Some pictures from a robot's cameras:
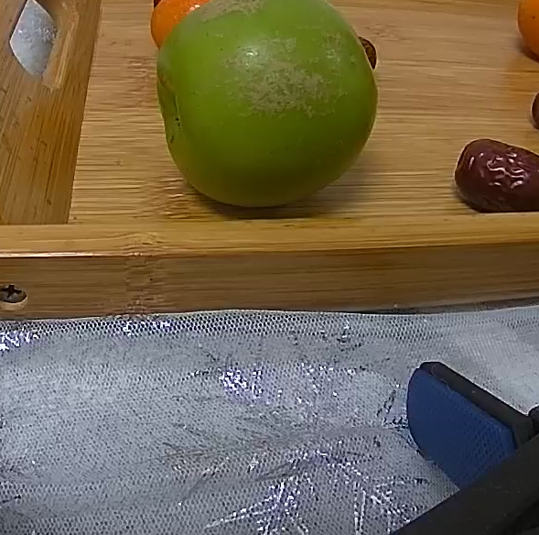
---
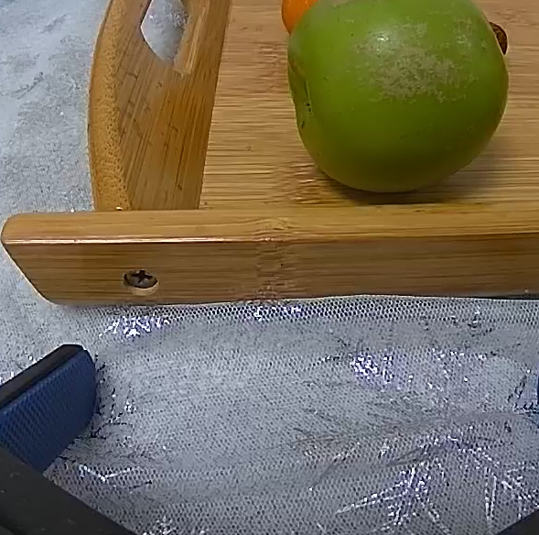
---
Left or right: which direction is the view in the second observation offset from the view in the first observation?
Left
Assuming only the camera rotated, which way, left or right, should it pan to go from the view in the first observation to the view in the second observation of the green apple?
Left
